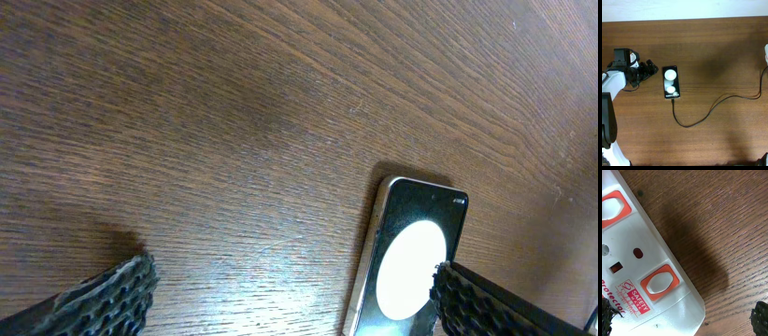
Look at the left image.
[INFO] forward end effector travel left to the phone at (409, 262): 5.2 cm.
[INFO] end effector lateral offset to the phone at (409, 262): 5.9 cm to the right.
